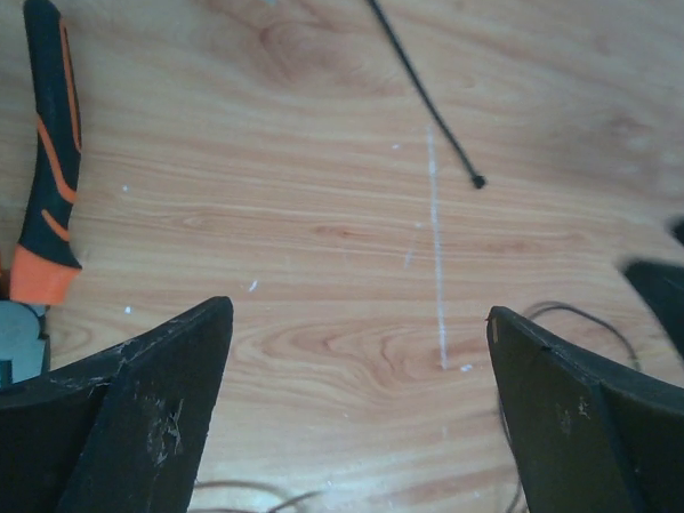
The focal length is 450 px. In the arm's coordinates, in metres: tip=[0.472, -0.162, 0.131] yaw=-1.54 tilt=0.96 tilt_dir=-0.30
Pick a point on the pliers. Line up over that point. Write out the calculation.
Pliers: at (45, 269)
Going straight down, the gripper lands at: (274, 290)
Gap right in the image: about -0.108 m
Gap up in the image: about 0.011 m
Image right, in the arm's axes = (cos(yaw), sin(yaw)) = (cos(-1.54), sin(-1.54)) = (0.031, -1.000)
Image up, in the arm's axes = (-sin(yaw), cos(yaw)) = (1.000, 0.031)
Move = gap right * image right + gap up * image up = -0.108 * (0.031, -1.000) + 0.011 * (1.000, 0.031) = (0.008, 0.108) m
Goal = tip + move = (0.472, -0.162) + (0.008, 0.108) = (0.480, -0.054) m
Length of the move = sqrt(0.008^2 + 0.108^2) = 0.108 m
Already lined up (within 0.02 m)? 0.108 >= 0.02, so no
